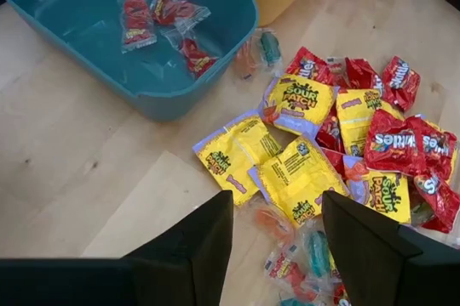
Operator: Exercise: find the lateral displacement from the fingertips to the red packet seen at x=401, y=79.
Robot: 18.8 centimeters to the right
Operator: I need to line up with the red sweet seen at x=330, y=137. How far sideways?
Robot: 7.0 centimeters to the right
Operator: Along the approach direction, how far is the candy seen at x=240, y=145 past the fingertips?
Robot: 16.8 centimeters
Operator: Compute the left/right, up/down and forward/back components of the move to the teal bin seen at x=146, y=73, in the hand frame.
Robot: 12.3 centimeters to the left, 3.9 centimeters up, 19.7 centimeters forward
Operator: Lateral offset direction of the candy seen at x=240, y=145 relative to the TCP: left or right?
Robot: left
